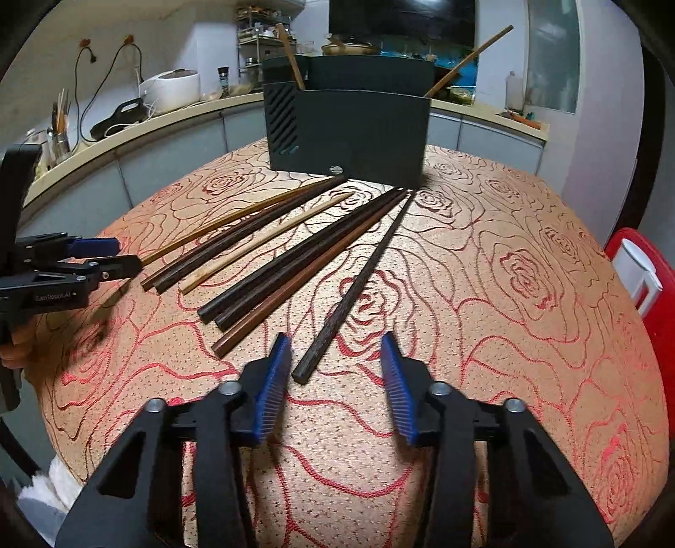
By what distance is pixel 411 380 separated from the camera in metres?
0.09

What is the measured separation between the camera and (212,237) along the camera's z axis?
0.20 m

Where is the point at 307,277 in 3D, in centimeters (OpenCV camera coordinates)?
(-1.8, 0.1, 16.9)

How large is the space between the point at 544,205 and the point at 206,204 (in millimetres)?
480

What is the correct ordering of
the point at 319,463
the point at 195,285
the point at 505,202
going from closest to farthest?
the point at 319,463 < the point at 195,285 < the point at 505,202

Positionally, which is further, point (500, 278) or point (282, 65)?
point (282, 65)

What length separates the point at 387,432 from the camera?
0.318ft

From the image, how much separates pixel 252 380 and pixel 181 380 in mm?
58

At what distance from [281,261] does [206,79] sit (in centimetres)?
132.4

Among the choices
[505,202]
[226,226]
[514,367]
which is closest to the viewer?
[514,367]

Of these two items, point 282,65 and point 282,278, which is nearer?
point 282,278

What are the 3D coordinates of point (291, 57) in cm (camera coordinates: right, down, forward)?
(-5.0, -24.8, 21.4)

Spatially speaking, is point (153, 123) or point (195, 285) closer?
point (195, 285)

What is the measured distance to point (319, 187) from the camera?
0.28m

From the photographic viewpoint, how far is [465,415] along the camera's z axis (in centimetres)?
6.3

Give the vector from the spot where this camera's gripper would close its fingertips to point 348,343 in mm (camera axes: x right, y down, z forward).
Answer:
(5, -1, 4)

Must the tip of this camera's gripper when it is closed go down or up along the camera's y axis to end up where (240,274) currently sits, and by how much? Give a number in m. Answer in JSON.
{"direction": "up", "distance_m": 0.038}

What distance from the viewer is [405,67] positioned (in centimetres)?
22.5

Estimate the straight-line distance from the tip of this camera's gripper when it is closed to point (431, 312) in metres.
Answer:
0.06

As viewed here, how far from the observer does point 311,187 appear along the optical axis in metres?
0.28

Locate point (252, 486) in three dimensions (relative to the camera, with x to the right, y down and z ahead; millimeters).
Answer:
(-34, 86, 76)

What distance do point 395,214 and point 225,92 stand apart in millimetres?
1297

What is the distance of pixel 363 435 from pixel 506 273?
16.6cm

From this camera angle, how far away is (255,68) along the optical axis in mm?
1051

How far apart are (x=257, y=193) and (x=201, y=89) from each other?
1154 mm

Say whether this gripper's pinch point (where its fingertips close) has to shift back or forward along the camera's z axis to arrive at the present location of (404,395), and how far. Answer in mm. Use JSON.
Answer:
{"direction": "back", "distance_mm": 52}

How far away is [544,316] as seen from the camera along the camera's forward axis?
0.14 metres
